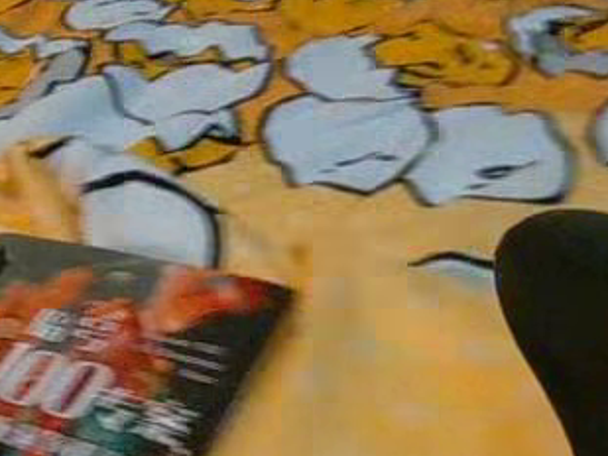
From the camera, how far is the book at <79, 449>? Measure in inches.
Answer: ~9.3 in
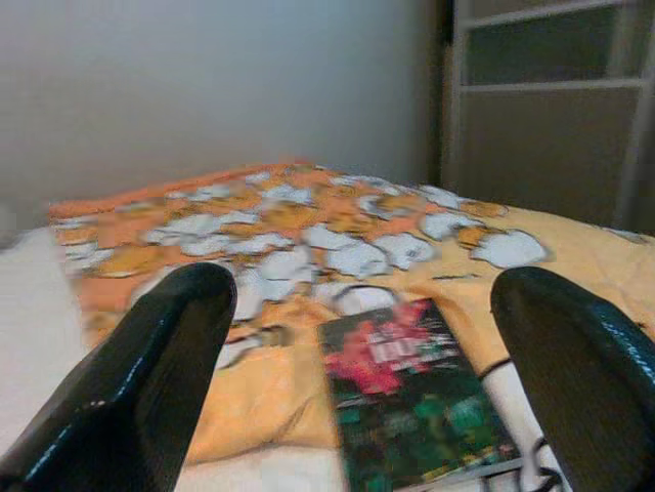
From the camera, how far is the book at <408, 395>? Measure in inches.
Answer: ~15.1 in
